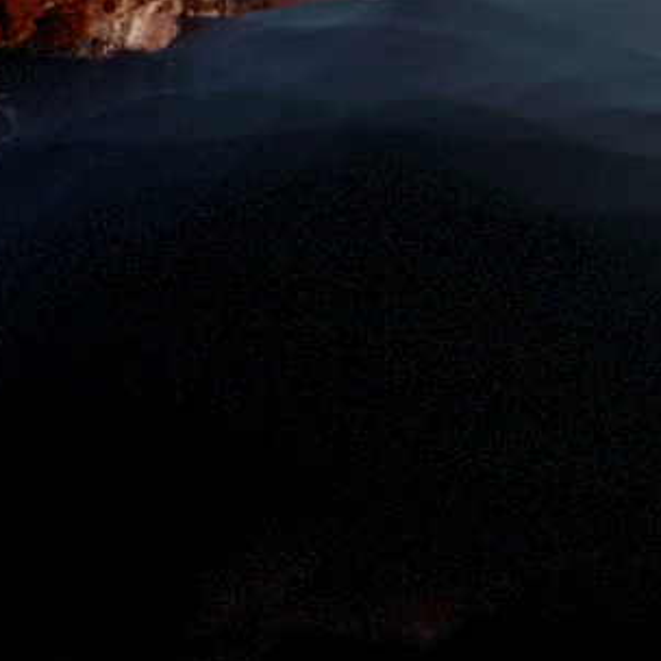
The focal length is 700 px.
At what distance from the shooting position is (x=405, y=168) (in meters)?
11.8

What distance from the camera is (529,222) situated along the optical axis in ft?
35.4

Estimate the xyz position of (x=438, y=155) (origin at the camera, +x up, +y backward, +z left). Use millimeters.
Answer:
(3105, -12083, -1820)

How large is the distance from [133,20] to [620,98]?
454 inches

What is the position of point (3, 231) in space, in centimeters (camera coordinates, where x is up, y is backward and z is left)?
(158, -1032, 518)

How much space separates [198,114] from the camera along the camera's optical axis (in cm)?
1309

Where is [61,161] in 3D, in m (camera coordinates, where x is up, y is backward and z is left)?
(3.06, -11.77, 4.86)

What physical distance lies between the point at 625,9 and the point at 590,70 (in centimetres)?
377

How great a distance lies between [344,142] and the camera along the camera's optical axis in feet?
40.6

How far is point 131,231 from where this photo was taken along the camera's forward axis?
10413 millimetres

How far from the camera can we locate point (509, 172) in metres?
11.7

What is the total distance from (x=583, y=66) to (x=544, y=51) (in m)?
1.00

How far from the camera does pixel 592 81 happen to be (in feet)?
46.4

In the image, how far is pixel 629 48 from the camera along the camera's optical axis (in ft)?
50.1

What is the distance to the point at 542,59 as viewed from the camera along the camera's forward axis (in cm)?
1488
